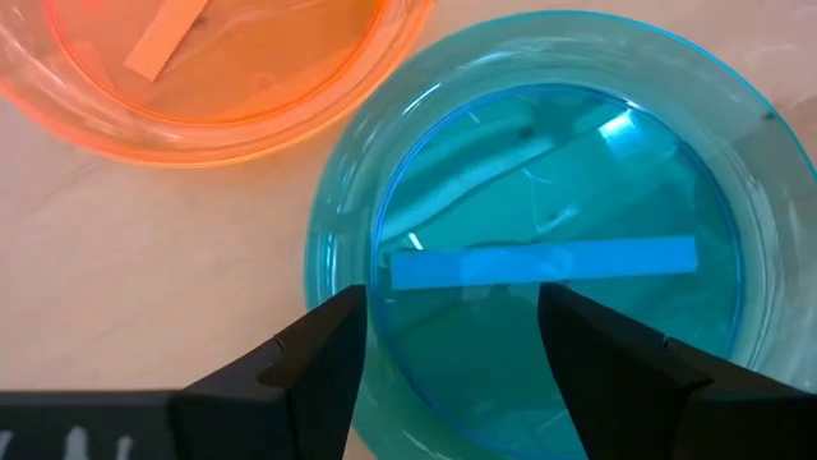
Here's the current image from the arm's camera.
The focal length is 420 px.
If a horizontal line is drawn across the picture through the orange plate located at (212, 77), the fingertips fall below it.
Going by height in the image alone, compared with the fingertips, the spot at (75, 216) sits higher.
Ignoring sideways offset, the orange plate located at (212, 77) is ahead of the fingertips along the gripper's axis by 5 cm.
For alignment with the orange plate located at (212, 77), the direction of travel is left.
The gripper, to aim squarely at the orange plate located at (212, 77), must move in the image up.
